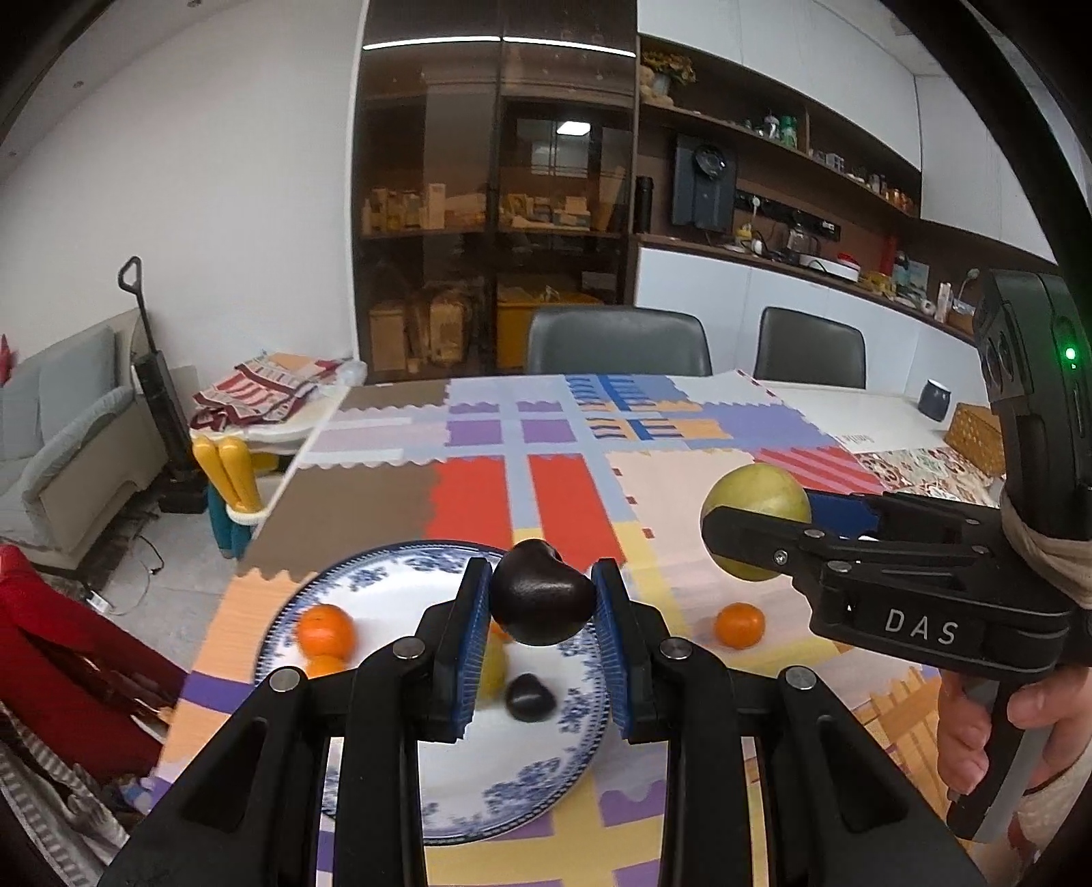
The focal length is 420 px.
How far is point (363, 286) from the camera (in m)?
1.106
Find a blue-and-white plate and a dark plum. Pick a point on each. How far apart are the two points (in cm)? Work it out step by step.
Blue-and-white plate: at (410, 574), depth ≈ 28.6 cm
Dark plum: at (541, 601), depth ≈ 10.3 cm
Gap across the image ≈ 10.4 cm
Depth gap = 28.6 − 10.3 = 18.3 cm
Distance = √(gap across the image² + depth gap²) = √(10.4² + 18.3²) = 21.0 cm
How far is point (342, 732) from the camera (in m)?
0.061
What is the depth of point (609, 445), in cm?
48.3
